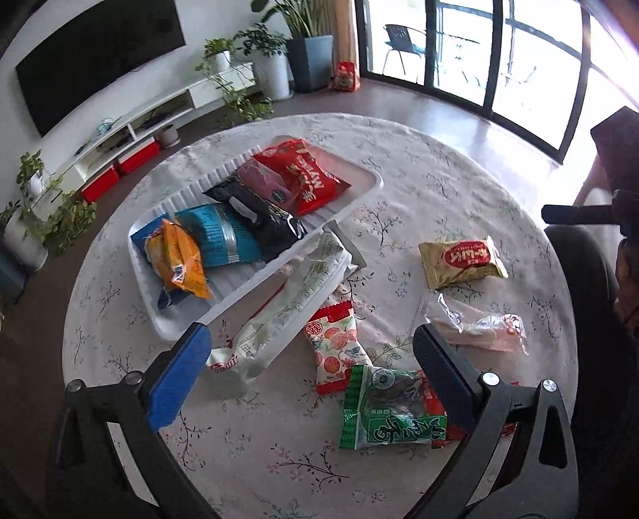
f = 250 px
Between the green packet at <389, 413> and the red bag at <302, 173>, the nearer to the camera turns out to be the green packet.
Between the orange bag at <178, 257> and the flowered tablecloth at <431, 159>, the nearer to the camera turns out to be the orange bag.
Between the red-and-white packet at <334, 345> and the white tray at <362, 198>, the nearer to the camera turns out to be the red-and-white packet.
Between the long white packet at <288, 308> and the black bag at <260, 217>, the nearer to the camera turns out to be the long white packet.
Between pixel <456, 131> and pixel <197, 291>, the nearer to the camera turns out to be pixel <197, 291>.
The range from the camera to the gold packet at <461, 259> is 20.0 cm.
